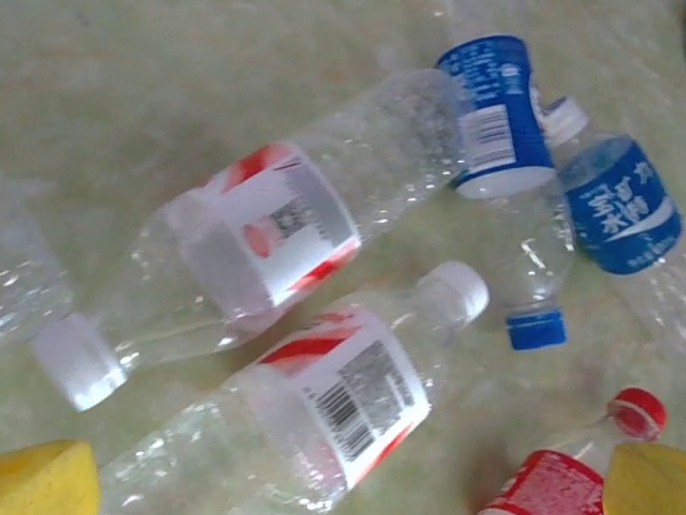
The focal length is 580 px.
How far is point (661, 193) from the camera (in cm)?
35.6
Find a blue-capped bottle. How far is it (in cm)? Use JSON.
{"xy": [527, 249], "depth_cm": 30.7}
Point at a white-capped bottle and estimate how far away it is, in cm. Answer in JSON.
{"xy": [218, 493], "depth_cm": 19.9}
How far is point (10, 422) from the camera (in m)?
0.216
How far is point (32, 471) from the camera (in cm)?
7.6
